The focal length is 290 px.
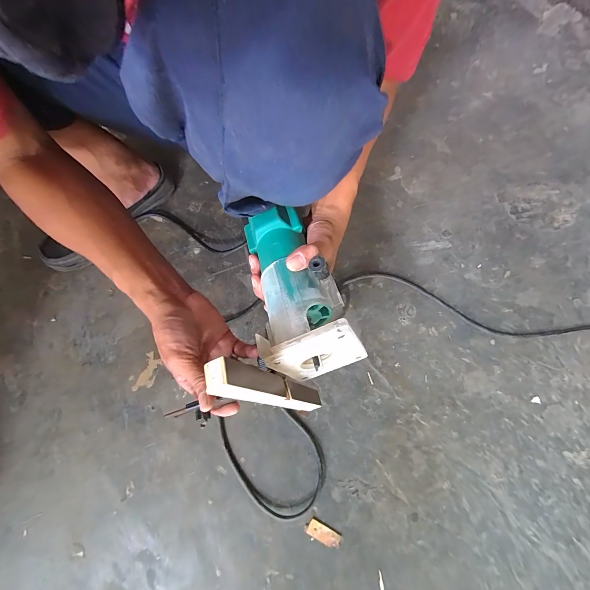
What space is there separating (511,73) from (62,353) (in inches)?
42.71

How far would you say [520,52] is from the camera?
656 mm

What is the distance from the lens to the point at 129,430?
0.47 metres

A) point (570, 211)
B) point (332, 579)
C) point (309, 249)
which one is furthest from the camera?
point (570, 211)

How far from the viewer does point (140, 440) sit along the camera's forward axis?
46.6cm

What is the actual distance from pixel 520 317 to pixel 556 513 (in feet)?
0.98

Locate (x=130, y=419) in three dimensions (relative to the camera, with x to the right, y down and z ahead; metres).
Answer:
(-0.272, 0.206, 0.474)

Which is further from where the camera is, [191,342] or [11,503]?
[11,503]

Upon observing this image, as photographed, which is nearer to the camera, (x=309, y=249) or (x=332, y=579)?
(x=309, y=249)

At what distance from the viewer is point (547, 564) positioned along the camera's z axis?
1.352ft

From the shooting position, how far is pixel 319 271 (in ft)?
0.92

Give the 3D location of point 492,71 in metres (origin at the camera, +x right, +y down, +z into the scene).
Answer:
(0.448, -0.505, 0.646)

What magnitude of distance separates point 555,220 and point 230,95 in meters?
0.69

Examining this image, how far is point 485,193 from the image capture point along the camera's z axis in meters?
0.57

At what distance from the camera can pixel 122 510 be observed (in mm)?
442

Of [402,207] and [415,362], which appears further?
[402,207]

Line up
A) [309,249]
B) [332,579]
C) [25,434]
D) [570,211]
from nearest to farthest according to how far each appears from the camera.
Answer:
[309,249]
[332,579]
[25,434]
[570,211]

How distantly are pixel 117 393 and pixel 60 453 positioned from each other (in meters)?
0.12

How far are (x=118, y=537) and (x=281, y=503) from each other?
0.818 ft

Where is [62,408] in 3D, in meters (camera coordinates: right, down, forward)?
(-0.386, 0.189, 0.474)

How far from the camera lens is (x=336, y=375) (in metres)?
0.49

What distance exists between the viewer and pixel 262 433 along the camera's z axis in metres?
0.46

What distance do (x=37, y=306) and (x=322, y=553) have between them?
2.086ft
